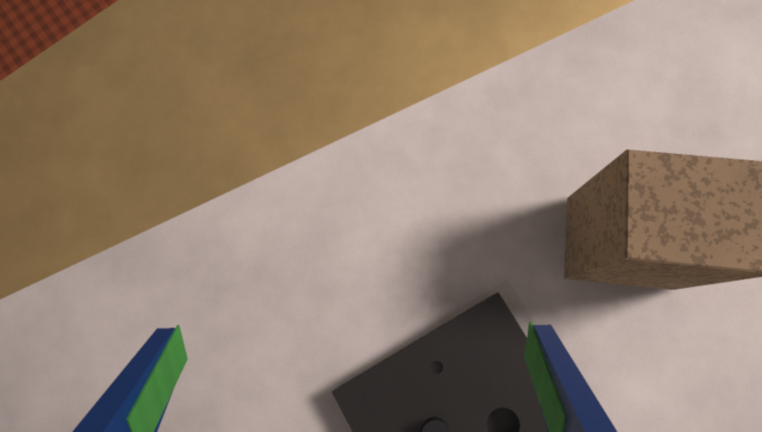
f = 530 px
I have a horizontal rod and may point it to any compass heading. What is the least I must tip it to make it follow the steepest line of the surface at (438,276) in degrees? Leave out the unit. 0
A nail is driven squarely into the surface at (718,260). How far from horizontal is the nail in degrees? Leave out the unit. 90
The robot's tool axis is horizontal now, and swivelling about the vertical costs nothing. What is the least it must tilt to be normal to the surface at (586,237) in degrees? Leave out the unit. 0
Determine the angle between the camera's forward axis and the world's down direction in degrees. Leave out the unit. 12
